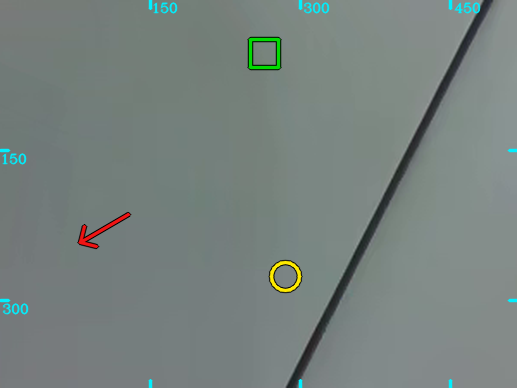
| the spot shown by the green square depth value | 0.337m |
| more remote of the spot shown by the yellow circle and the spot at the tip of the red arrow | the spot shown by the yellow circle |
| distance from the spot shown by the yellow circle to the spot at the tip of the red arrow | 0.085m |
